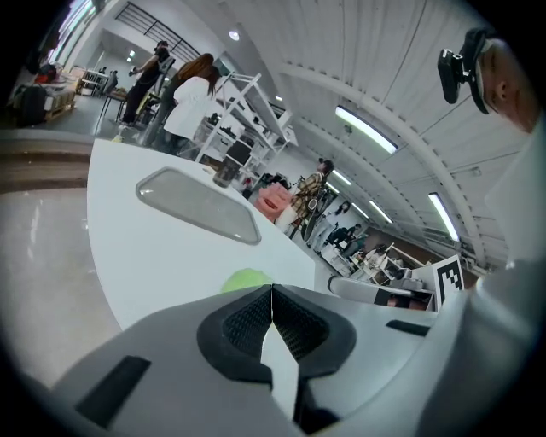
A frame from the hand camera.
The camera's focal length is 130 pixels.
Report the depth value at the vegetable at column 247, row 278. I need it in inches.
About 7.1 inches.
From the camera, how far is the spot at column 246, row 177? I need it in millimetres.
About 3465 millimetres.
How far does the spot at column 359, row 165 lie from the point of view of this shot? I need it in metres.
About 3.129 metres.
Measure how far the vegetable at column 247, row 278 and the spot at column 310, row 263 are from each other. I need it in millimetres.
About 424 millimetres.
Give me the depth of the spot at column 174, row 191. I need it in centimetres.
About 30.3 centimetres.
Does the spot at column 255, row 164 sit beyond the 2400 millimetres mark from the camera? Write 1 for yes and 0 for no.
1
